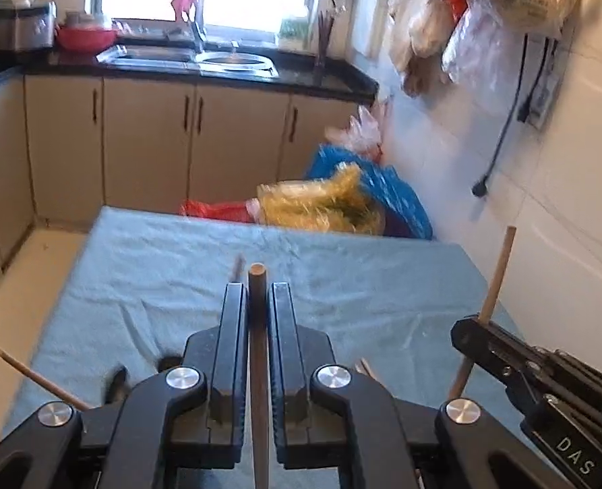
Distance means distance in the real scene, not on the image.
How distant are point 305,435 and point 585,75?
786 mm

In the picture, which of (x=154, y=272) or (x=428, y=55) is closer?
(x=154, y=272)

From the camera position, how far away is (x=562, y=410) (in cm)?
13.2

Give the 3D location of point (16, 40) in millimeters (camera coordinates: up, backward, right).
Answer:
(732, -1128, -1051)

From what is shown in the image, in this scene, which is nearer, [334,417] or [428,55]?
[334,417]

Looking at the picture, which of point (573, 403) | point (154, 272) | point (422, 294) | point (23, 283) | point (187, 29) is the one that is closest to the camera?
point (573, 403)

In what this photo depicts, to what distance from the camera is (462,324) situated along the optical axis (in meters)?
0.21

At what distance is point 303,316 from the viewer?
576 millimetres

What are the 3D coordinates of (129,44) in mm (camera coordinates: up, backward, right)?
(960, -1714, -824)

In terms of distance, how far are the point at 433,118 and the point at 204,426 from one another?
3.959 feet

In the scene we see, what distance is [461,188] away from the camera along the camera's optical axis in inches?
39.21

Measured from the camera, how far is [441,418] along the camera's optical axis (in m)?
0.07

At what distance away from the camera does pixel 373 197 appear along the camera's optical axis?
1.14m

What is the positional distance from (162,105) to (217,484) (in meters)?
1.42

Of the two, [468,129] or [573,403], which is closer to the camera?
[573,403]

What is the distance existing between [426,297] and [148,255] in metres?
0.45

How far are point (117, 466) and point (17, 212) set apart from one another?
5.977 feet

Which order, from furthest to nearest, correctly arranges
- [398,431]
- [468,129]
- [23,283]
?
[23,283]
[468,129]
[398,431]

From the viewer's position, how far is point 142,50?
1634 mm

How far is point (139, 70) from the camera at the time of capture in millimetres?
1361

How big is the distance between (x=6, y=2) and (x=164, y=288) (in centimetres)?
148.0

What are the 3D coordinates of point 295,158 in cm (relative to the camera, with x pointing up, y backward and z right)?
(35.1, -166.8, -2.0)

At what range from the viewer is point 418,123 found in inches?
48.20
